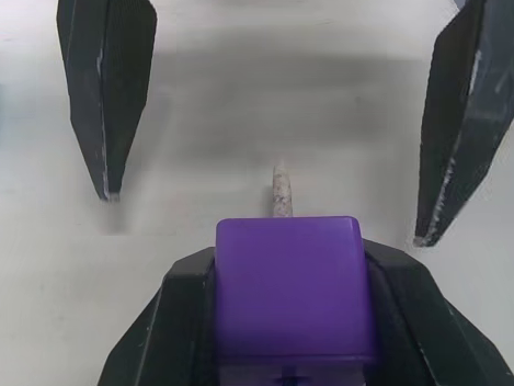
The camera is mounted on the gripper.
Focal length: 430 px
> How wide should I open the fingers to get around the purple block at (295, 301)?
2.7 cm.
